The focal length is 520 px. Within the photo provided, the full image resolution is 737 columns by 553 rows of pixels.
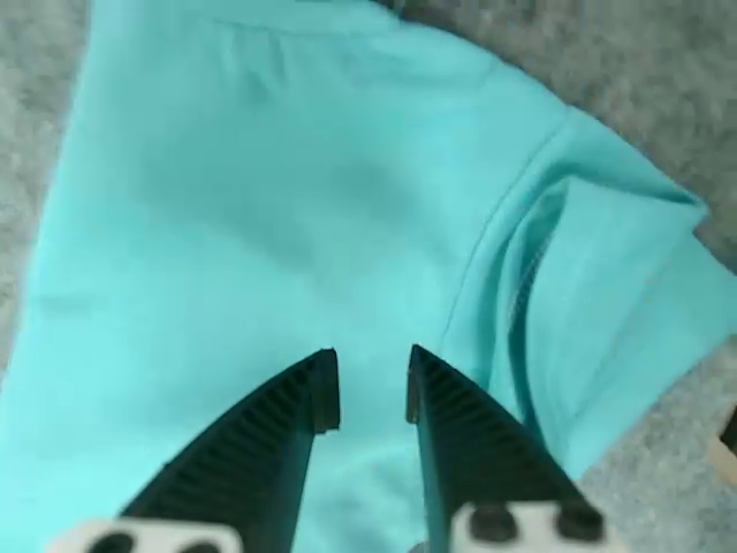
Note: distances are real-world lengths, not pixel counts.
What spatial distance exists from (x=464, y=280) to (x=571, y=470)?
7.8cm

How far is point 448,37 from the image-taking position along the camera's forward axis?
0.153 m

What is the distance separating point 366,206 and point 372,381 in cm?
6.0

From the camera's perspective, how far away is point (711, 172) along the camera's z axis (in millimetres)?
156

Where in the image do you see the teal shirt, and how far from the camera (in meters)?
[264, 196], 0.167 meters

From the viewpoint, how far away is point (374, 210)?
0.166 meters

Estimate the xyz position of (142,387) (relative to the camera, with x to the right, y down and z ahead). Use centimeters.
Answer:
(-8.0, 3.9, 18.6)

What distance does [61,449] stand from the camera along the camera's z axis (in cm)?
19.4

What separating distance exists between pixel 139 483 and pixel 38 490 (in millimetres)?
42

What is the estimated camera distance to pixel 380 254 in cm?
16.9

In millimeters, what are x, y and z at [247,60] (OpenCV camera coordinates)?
(-36, -66, 159)

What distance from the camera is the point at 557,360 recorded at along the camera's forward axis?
17.3 centimetres

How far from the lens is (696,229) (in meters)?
0.160

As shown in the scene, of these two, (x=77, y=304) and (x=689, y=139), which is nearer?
(x=689, y=139)

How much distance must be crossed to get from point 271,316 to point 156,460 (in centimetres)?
7.2

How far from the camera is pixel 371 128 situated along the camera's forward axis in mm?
160

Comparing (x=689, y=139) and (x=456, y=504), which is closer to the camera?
(x=456, y=504)
